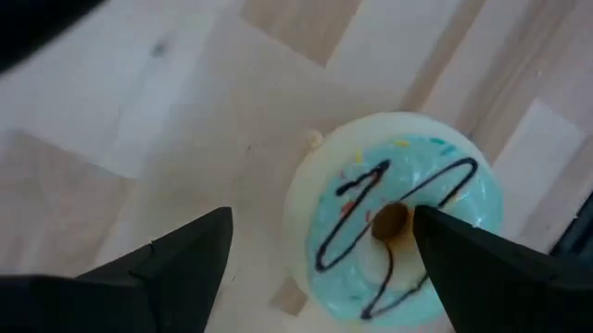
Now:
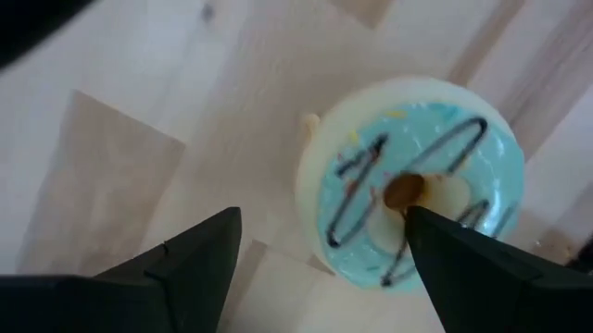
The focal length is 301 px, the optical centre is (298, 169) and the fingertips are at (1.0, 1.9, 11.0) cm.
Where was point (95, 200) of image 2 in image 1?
[30, 242]
